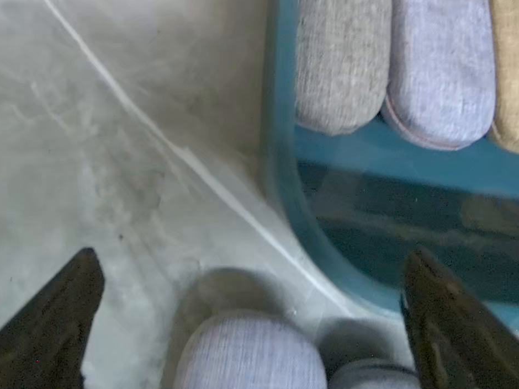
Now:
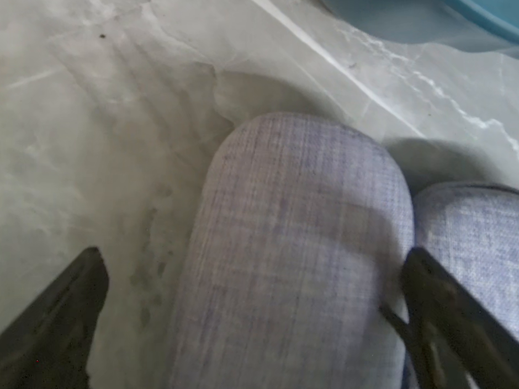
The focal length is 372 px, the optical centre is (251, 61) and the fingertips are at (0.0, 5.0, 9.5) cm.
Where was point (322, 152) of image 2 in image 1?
[256, 348]
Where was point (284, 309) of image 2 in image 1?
out of view
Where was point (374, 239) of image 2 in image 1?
out of view
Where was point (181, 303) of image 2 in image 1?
out of view
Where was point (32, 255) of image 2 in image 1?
out of view
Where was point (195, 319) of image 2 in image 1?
out of view
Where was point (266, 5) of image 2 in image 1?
[240, 210]
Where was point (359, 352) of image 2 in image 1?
out of view
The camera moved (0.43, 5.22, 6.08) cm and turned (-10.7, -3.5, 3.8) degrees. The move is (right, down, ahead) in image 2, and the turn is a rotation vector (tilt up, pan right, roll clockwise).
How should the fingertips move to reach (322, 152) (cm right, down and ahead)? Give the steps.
Same point in image 1: (256, 348)
Lens distortion: small, but non-square pixels can throw off triangulation
Estimated depth ≈ 10.0 cm
Right of the camera = (x − centre x) × depth / focal length = (322 − 251) × 10.0 / 372 = 1.9 cm
Down from the camera = (y − centre y) × depth / focal length = (152 − 61) × 10.0 / 372 = 2.4 cm
Offset = (right, down, depth) − fingertips = (1.9, 2.4, 10.0) − (0.0, 5.0, 9.5) = (1.9, -2.6, 0.5) cm
Between the fingers? no
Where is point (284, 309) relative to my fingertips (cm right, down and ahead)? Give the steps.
Same point in image 1: out of view, so can't triangulate
Estimated depth ≈ 8.6 cm
Right of the camera ≈ 0.8 cm
Down from the camera ≈ 5.4 cm
Offset = (right, down, depth) − fingertips = (0.8, 5.4, 8.6) − (0.0, 5.0, 9.5) = (0.8, 0.4, -0.9) cm
Between the fingers? yes
